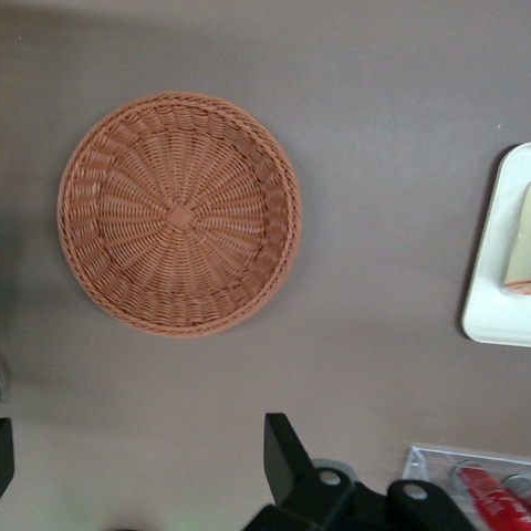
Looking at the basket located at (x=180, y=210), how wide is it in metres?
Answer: 0.290
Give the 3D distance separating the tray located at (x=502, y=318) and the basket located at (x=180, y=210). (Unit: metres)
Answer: 0.462
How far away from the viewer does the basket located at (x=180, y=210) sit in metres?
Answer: 0.549
